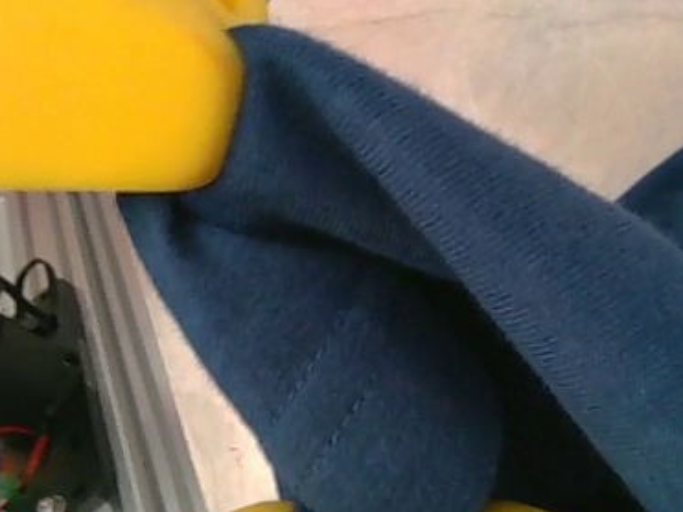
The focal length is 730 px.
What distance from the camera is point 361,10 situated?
0.548 metres

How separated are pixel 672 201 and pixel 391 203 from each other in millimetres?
264

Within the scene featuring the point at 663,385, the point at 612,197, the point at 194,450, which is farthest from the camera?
the point at 194,450

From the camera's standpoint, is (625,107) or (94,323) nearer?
(625,107)

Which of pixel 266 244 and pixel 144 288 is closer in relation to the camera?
pixel 266 244

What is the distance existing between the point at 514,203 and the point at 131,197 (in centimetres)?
4.0

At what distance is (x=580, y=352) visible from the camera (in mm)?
69

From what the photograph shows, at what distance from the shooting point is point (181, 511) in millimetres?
361

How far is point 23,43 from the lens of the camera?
6.5cm

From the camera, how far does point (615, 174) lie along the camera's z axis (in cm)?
34.4

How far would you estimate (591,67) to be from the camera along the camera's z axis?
1.289ft

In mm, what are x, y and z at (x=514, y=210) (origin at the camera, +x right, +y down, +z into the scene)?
(16, -4, 68)

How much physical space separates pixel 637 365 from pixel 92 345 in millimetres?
453

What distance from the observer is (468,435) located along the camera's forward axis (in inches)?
3.24

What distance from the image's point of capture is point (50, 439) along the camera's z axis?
428 millimetres

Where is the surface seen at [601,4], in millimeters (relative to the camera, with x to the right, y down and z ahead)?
(152, -147, 418)

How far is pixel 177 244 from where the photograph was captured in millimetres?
79

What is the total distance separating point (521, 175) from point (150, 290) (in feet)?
1.432

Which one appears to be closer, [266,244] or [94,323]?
[266,244]

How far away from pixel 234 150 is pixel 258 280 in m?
0.015

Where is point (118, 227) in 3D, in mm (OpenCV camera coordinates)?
(-166, -21, 548)

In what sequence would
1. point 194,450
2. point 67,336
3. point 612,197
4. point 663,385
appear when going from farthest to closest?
point 67,336
point 194,450
point 612,197
point 663,385
